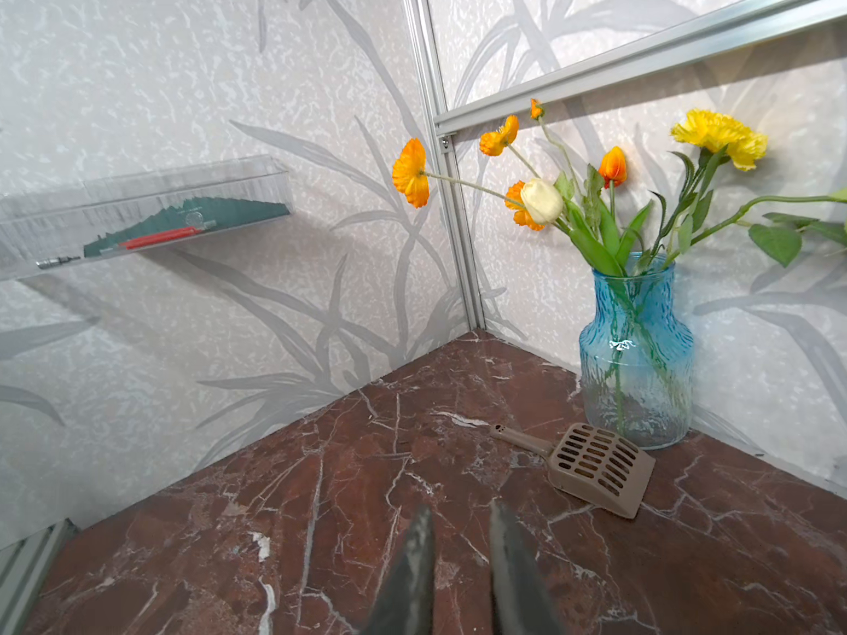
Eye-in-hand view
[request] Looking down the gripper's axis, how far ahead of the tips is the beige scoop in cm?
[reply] 21.9 cm
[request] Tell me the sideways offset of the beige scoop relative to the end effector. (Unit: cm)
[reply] right by 14.8 cm
